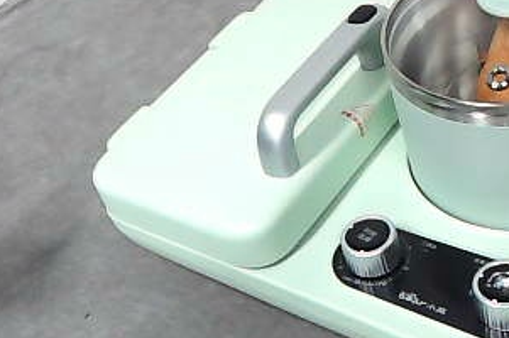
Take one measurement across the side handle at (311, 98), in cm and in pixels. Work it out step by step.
Physical size ≈ 13.0 cm
Edge pixels: (260, 162), (386, 9)
Size in the image = √((386 − 260)² + (162 − 9)²) = 198 px
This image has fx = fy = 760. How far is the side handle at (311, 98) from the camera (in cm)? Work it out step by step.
Distance from the camera = focal length × physical size ÷ size in the image = 760 × 13.0 ÷ 198 = 49.9 cm
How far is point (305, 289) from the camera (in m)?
0.453
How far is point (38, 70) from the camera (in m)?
0.816
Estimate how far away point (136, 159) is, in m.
0.523
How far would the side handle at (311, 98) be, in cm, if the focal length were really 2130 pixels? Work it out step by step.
Distance from the camera = focal length × physical size ÷ size in the image = 2130 × 13.0 ÷ 198 = 139.8 cm
